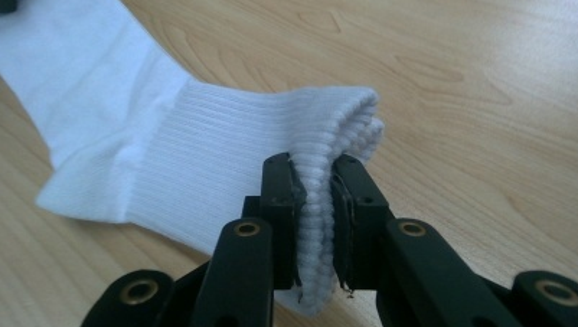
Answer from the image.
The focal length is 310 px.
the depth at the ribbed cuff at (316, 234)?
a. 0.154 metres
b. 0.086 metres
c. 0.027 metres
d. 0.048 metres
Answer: b
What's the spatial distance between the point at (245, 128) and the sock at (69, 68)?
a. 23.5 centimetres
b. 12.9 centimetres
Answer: b
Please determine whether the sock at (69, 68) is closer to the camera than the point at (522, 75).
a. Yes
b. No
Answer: b
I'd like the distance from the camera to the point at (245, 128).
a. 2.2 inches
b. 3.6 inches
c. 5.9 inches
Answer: c
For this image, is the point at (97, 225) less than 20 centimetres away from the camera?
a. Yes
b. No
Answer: a
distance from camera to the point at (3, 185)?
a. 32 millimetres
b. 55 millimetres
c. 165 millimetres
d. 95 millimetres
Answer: c
